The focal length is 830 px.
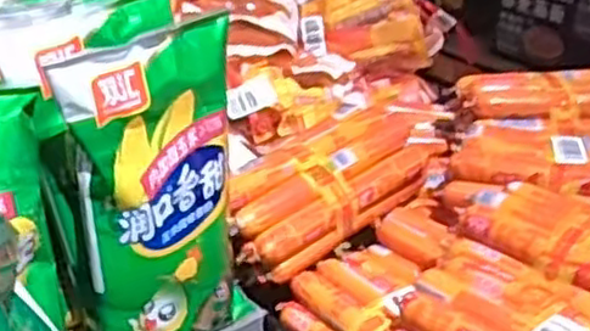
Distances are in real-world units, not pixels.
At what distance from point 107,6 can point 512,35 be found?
6.219ft

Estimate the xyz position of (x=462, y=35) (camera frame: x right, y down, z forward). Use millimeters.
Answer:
(466, -354, 2348)

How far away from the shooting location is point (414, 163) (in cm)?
59.1

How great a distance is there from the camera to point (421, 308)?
0.42 meters

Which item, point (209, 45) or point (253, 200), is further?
point (253, 200)

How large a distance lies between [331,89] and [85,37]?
1.069 feet

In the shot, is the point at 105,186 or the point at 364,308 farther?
the point at 364,308

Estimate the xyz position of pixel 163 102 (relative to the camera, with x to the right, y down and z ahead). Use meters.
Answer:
(-0.067, -0.031, 0.431)

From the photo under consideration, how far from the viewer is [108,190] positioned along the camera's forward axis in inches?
16.46

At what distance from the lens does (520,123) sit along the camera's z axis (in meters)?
0.63

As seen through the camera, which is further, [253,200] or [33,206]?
[253,200]

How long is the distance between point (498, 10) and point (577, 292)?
73.65 inches

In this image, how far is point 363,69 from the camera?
0.83 meters

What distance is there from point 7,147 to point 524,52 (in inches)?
77.52

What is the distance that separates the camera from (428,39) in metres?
0.83

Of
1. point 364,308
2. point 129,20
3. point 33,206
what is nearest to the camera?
point 33,206

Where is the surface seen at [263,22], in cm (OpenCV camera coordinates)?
(-2.9, -12.8, 77.2)

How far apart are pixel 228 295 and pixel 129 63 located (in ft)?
0.53

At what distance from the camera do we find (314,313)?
0.52m

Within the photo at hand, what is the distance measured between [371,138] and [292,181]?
7.5 cm

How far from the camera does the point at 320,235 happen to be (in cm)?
54.1

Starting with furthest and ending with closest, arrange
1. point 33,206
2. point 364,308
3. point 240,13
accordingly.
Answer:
point 240,13
point 364,308
point 33,206

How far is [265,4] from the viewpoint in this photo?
78.2cm
